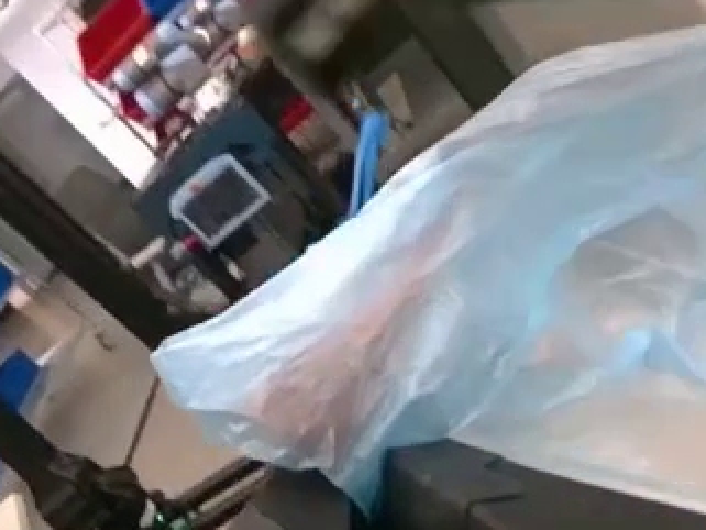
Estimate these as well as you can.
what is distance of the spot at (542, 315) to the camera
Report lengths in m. 0.11
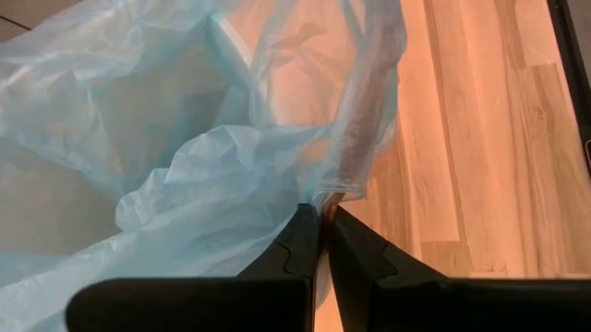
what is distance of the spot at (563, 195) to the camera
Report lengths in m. 0.33
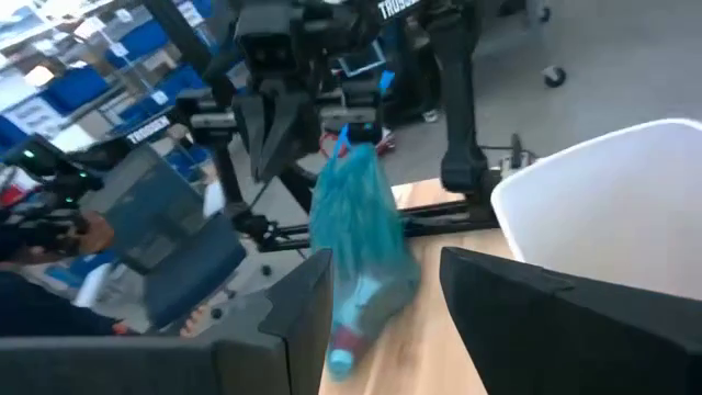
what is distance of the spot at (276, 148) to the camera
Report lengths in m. 0.28
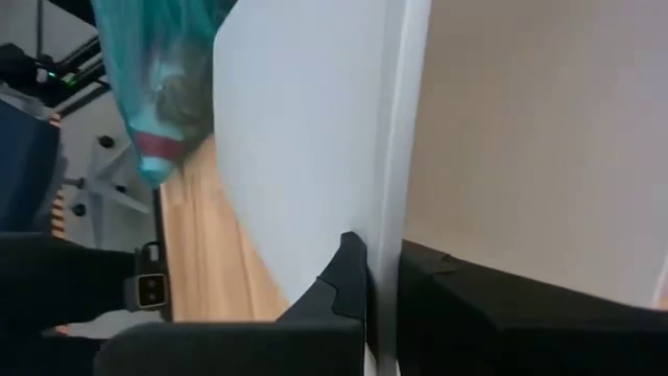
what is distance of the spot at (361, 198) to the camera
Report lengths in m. 0.11
